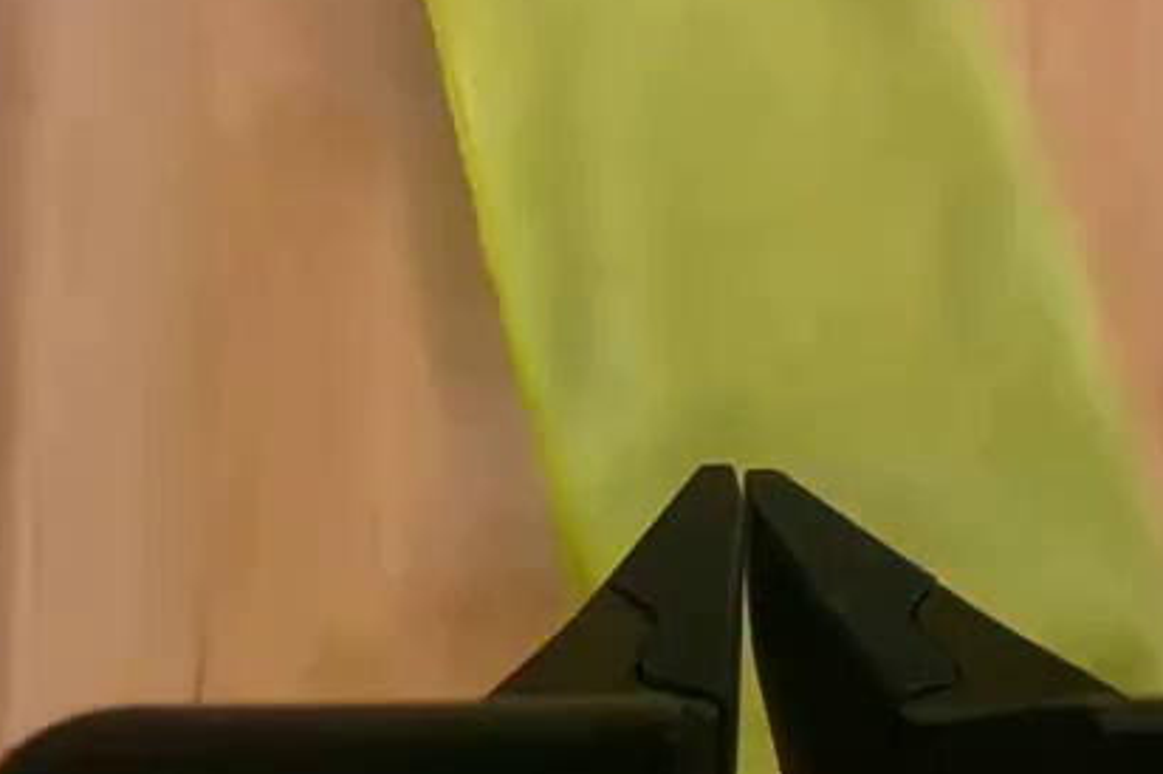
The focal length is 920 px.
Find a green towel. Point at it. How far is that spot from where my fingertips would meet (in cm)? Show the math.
Where the fingertips would meet: at (765, 509), depth: about 10.9 cm
Green towel: at (788, 281), depth: about 24.7 cm
Forward = object depth - fingertip depth = 24.7 - 10.9 = 13.8 cm
Right of the fingertips: about 2.0 cm
Down from the fingertips: about -3.8 cm
Total distance = sqrt(forward^2 + right^2 + down^2) = sqrt(13.8^2 + 2.0^2 + (-3.8)^2) = 14.5 cm
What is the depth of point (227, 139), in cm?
24.5
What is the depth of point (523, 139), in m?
0.249
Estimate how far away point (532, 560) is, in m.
0.232
